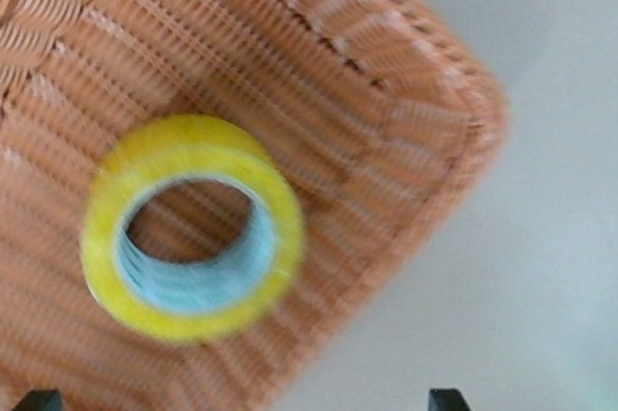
The tape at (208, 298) lies to the gripper's left.
The fingertips would draw level with the tape after a forward move of 0.174 m.
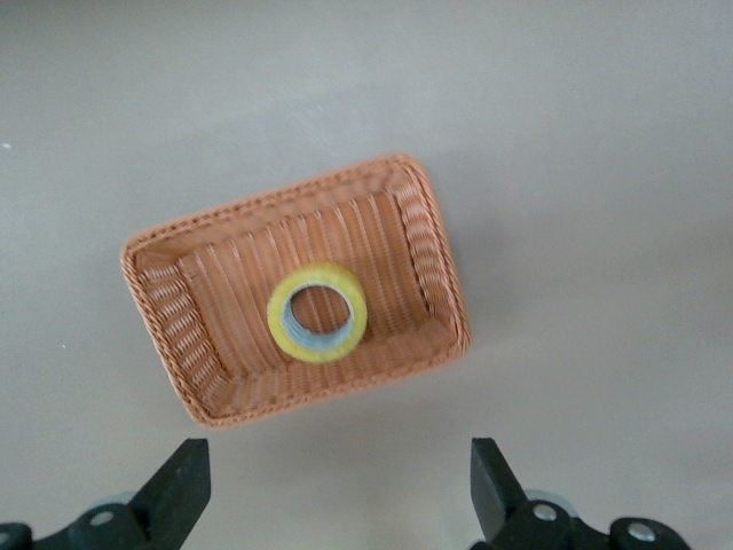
The tape lies to the gripper's left.
The fingertips would draw level with the tape after a forward move of 0.349 m.
